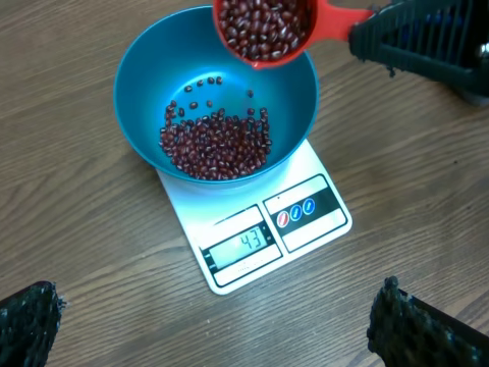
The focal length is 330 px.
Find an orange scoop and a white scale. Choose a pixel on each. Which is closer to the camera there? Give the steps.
Orange scoop: at (265, 29), depth ≈ 19.1 cm
White scale: at (194, 204), depth ≈ 32.2 cm
Compare the depths: 19.1 < 32.2
Closer: orange scoop
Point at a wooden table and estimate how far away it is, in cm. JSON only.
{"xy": [15, 204], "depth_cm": 34.6}
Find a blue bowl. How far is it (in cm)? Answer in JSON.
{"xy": [138, 92], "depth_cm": 30.1}
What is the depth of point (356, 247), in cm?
32.9
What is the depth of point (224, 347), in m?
0.301
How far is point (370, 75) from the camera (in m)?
0.395
